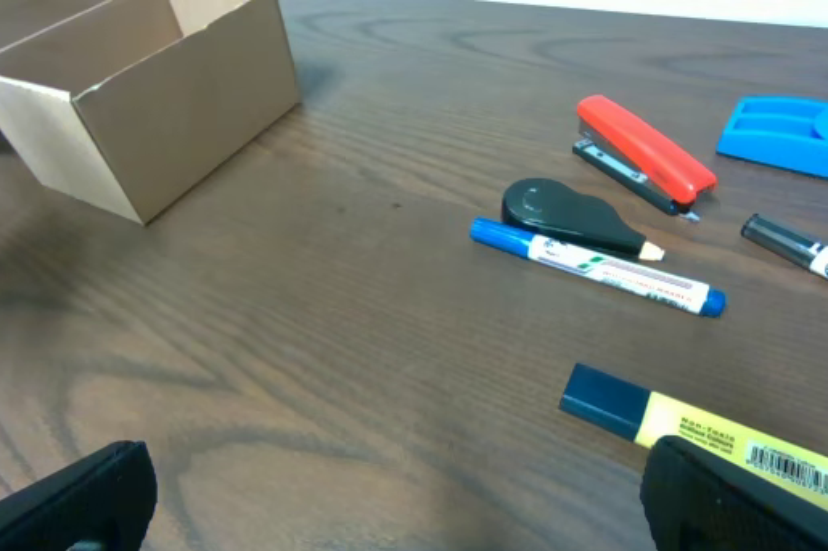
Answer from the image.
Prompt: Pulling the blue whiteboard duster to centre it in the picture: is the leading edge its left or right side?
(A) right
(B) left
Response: B

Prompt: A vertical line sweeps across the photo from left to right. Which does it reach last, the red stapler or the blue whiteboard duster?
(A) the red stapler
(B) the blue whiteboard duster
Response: B

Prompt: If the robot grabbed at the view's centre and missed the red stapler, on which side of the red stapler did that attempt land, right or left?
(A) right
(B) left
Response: B

